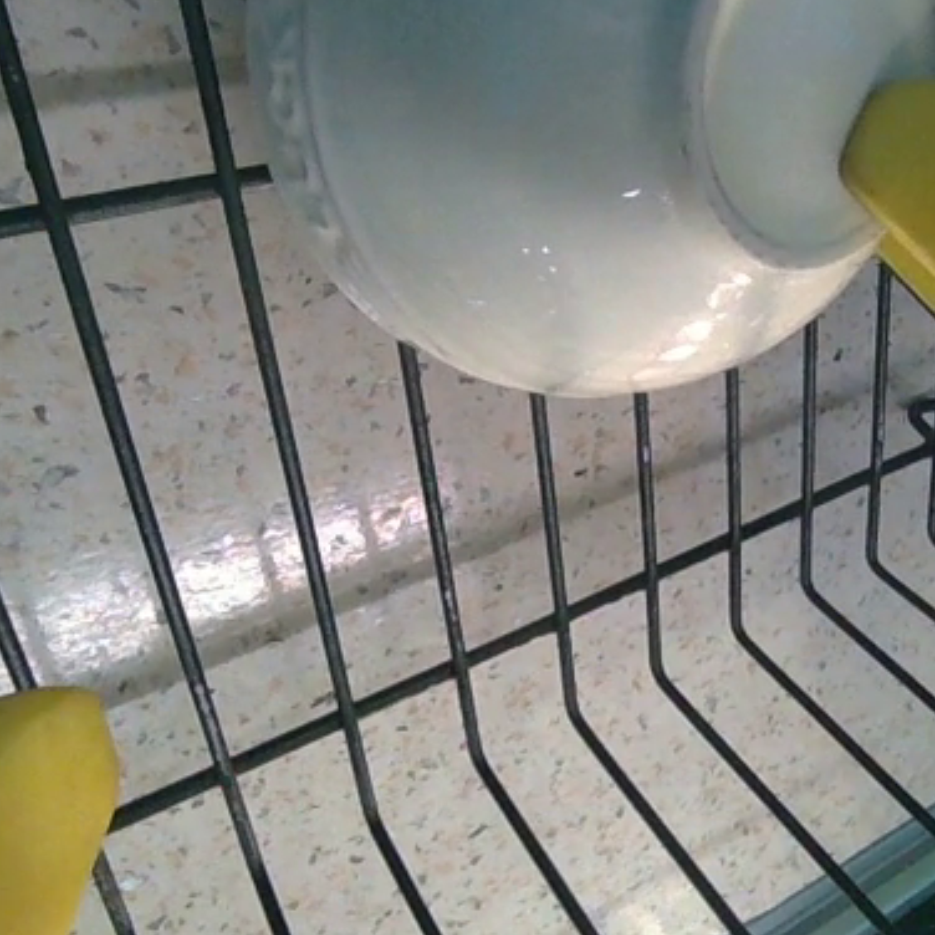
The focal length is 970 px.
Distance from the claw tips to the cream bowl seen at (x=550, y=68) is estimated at 7.8 centimeters.
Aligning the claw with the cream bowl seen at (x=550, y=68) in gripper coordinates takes 0.5 centimeters to the left and 5.4 centimeters up.
